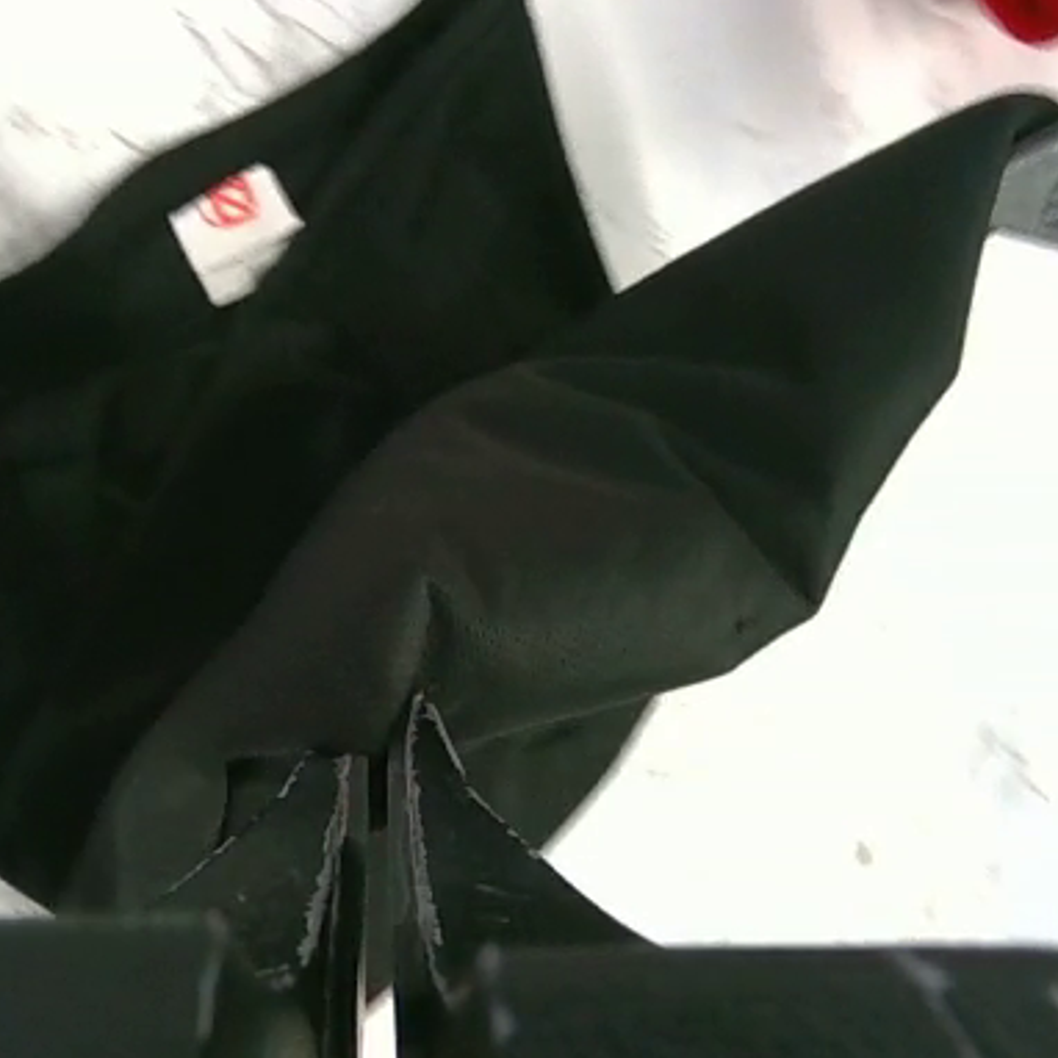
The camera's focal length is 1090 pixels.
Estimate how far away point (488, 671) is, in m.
0.154
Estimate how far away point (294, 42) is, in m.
0.269
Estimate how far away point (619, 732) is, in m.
0.324
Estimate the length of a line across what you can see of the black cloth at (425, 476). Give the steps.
Actual span ≈ 20.3 cm
Opposite edges: (255, 115), (578, 799)
Span in pixels = √((578 − 255)² + (799 − 115)²) = 756 px
